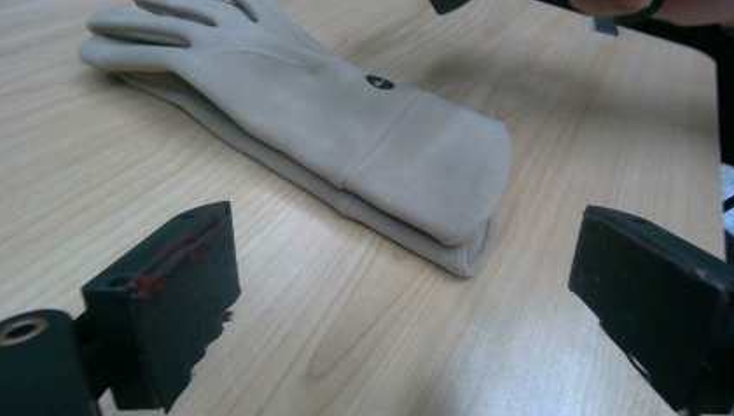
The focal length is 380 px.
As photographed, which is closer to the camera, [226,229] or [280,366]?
[226,229]

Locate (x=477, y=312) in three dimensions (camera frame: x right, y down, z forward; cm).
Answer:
(4.3, 4.0, 14.6)

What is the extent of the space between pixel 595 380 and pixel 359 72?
0.542 ft

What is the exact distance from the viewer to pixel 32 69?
22.2cm

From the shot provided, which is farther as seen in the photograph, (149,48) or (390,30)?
(390,30)

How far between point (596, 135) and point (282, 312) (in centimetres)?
21.7

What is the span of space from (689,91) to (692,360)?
0.316 metres

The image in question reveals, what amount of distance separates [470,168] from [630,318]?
99 millimetres

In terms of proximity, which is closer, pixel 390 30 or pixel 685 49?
pixel 390 30

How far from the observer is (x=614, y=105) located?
26.1cm

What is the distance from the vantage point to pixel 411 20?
0.326 metres

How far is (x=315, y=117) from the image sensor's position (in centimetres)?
17.7

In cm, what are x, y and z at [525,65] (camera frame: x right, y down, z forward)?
(12.1, -11.0, 29.0)

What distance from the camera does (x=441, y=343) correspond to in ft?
0.446

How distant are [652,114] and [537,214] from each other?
0.153m

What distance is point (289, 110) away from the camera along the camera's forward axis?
0.178 m

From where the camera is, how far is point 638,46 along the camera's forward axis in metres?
0.336

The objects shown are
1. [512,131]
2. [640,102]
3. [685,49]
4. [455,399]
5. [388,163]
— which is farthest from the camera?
[685,49]

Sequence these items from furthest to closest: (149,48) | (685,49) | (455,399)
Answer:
(685,49) > (149,48) > (455,399)

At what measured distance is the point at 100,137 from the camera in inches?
7.47

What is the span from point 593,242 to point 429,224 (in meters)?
0.074

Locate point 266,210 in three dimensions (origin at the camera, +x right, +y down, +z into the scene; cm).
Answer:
(-4.5, 0.1, 16.9)

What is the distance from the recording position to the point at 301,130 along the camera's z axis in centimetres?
17.3
